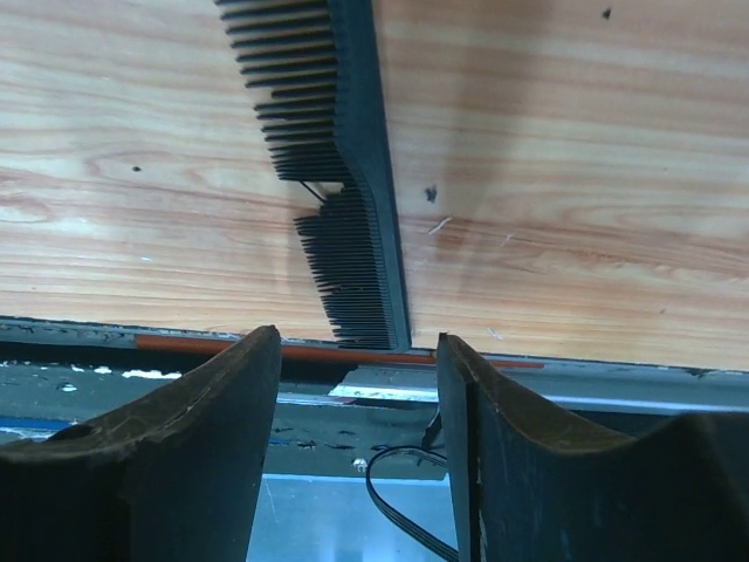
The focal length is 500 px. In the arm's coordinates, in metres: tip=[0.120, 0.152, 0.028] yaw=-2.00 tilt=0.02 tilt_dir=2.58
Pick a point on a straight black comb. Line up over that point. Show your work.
Straight black comb: pixel (303, 40)
Spot straight below the gripper: (358, 290)
Gap right in the picture ≈ -0.007 m
Gap up in the picture ≈ 0.080 m
Picture right, in the arm's axes = (cos(yaw), sin(yaw)) = (cos(-2.00), sin(-2.00)) = (-0.416, -0.909)
Picture up, in the arm's axes = (-sin(yaw), cos(yaw)) = (0.909, -0.416)
Move = gap right × picture right + gap up × picture up = -0.007 × (-0.416, -0.909) + 0.080 × (0.909, -0.416) = (0.076, -0.027) m
Target = tip + move = (0.120, 0.152) + (0.076, -0.027) = (0.196, 0.125) m
Length of the move = √(0.076² + (-0.027)²) = 0.081 m
Lined up to begin with (within 0.02 m)? 0.081 ≥ 0.02, so no
